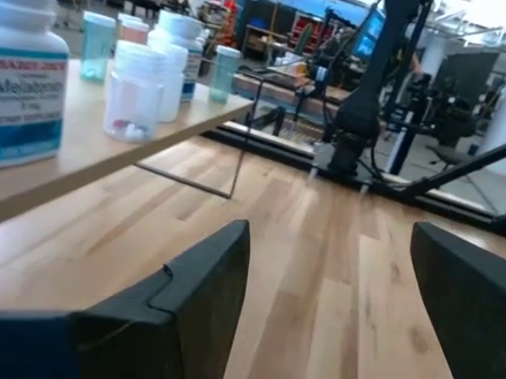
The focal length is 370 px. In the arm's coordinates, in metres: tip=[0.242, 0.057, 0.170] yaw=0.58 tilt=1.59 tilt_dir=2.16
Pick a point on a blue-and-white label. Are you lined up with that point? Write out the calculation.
Blue-and-white label: pixel (6, 106)
Where the gripper would land if it went straight down: below the image
Gap right in the image: about -0.143 m
Gap up in the image: about 0.065 m
Image right, in the arm's axes = (cos(yaw), sin(yaw)) = (cos(0.58), sin(0.58)) = (0.836, 0.548)
Image up, in the arm's axes = (-sin(yaw), cos(yaw)) = (-0.548, 0.836)
Move = gap right * image right + gap up * image up = -0.143 * (0.836, 0.548) + 0.065 * (-0.548, 0.836) = (-0.155, -0.024) m
Goal = tip + move = (0.242, 0.057) + (-0.155, -0.024) = (0.087, 0.033) m
Length of the move = sqrt((-0.155)^2 + (-0.024)^2) = 0.157 m
Lined up (within 0.02 m)? 0.157 >= 0.02, so no
